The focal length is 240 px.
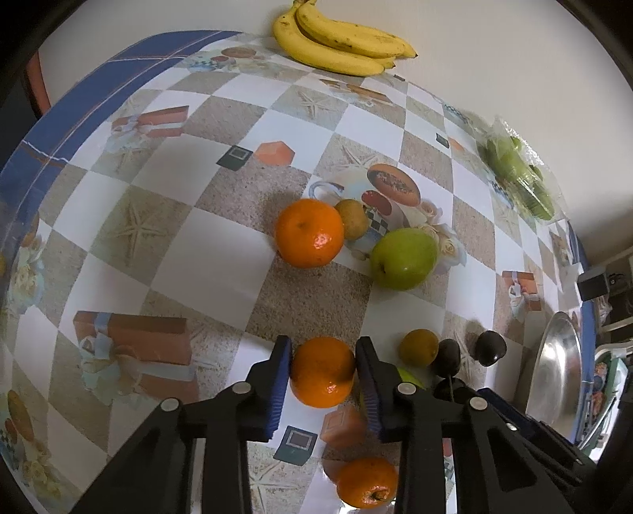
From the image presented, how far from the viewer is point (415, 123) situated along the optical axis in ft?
0.785

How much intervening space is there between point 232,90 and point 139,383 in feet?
0.883

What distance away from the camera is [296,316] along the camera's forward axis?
142 millimetres

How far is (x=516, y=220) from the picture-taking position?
24.6 cm

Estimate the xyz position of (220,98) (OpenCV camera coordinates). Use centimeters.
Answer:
(-9.9, -17.9, 17.7)

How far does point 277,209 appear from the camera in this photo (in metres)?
0.159

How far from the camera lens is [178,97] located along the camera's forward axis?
16.7 centimetres

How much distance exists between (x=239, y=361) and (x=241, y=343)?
0.010 m

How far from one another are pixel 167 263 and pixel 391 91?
0.348 meters

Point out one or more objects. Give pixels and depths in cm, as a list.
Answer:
- worktop (206, 253): 13.8 cm
- green mango (404, 259): 13.4 cm
- small brown fruit (355, 218): 14.6 cm
- orange (323, 372): 10.5 cm

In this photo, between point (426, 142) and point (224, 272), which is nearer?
point (224, 272)

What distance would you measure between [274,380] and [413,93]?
41.0cm

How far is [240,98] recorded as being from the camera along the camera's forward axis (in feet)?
0.598

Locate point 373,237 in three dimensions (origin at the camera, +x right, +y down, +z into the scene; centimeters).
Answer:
(3.8, -3.0, 17.2)

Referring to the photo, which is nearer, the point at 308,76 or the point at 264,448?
the point at 264,448

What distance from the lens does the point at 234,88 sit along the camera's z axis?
0.185 m

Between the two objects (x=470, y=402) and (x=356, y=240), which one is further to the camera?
(x=356, y=240)

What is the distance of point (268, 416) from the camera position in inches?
2.69
